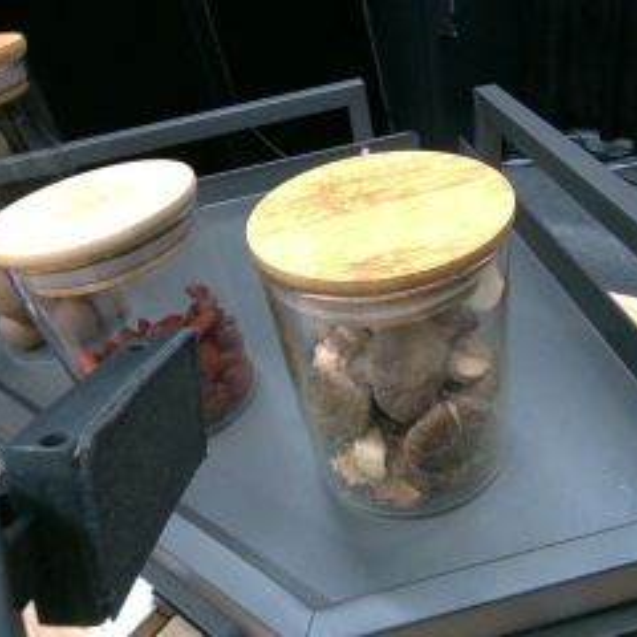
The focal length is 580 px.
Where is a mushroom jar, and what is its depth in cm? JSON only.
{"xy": [378, 232], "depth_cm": 13.4}
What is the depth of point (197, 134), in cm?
34.8
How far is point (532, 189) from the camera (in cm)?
183.3
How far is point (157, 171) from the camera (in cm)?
19.4
